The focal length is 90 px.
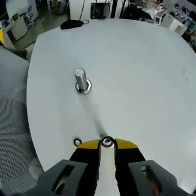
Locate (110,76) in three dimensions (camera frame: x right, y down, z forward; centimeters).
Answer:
(3.3, -5.5, 23.0)

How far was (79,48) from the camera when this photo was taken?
0.269 m

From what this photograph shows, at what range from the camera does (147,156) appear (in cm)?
16.2

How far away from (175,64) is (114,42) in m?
0.296

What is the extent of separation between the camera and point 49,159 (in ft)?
0.512

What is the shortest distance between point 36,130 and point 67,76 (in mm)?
164

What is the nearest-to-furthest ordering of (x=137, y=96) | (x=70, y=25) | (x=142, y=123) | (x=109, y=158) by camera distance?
(x=109, y=158) → (x=142, y=123) → (x=137, y=96) → (x=70, y=25)

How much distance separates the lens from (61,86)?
0.715 ft

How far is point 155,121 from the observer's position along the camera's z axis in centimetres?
19.2

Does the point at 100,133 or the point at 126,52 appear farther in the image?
the point at 126,52

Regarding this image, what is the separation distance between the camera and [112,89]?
8.59 inches

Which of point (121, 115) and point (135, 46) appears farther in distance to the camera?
point (135, 46)

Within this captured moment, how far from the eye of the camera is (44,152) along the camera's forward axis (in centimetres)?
16.1

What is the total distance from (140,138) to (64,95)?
0.204m

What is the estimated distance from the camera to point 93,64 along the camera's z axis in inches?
9.55

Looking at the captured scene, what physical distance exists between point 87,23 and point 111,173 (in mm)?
584

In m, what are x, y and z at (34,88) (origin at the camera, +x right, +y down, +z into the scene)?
(-0.185, -0.029, 0.217)

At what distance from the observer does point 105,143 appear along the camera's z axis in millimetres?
117

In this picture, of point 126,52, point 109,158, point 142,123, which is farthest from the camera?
point 126,52

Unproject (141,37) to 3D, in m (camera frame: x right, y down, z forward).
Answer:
(0.196, -0.287, 0.318)

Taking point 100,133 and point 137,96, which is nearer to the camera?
point 100,133

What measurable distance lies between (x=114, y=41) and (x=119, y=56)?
0.091m

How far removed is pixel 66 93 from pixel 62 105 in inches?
1.16
